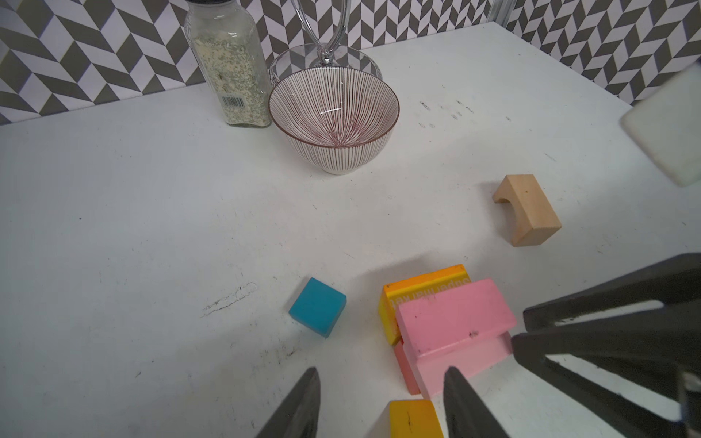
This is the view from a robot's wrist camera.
In camera coordinates, the plain wood arch block located at (519, 190) has a depth of 22.9 cm.
To center on the red-striped bowl located at (334, 108), the arm must translate left.
To point right at the yellow block located at (412, 414), I need to shift 2.1 cm right and 7.0 cm down.
The horizontal offset in the image from the tool tip to the teal block located at (317, 307) is 4.2 cm left.
The lateral and vertical move bringing the gripper in line with the plain wood arch block located at (519, 190) is 13.4 cm right and 2.4 cm up.
